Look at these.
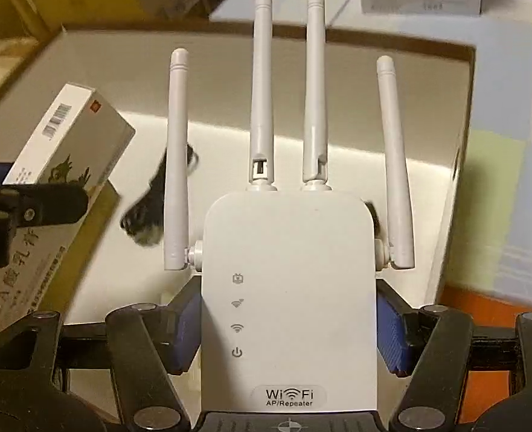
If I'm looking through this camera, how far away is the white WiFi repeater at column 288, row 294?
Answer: 12.7 cm
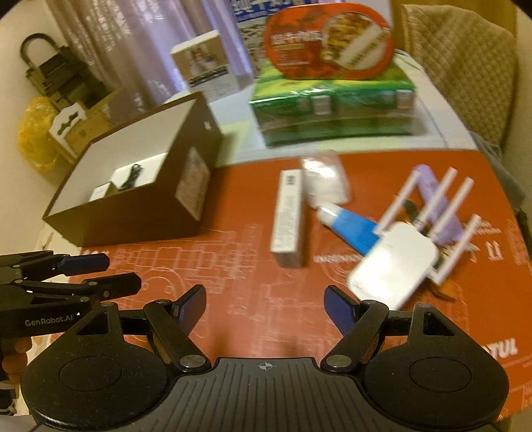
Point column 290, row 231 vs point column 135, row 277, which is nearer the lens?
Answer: point column 135, row 277
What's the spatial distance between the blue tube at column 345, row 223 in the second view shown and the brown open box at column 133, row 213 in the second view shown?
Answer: 28.3 cm
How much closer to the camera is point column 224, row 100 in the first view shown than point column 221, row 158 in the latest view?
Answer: 9.7 cm
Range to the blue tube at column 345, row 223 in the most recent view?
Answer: 27.6 cm
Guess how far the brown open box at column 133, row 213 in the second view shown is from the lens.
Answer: 31.8 cm
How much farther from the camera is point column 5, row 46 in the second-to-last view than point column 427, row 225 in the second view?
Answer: 96.4 cm
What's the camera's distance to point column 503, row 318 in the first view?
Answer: 25.8 cm
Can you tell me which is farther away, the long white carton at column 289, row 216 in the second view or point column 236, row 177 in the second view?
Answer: point column 236, row 177 in the second view
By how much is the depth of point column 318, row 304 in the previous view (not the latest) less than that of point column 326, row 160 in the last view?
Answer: 23.8 cm
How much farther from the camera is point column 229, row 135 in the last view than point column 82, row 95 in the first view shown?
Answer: 28.9 cm
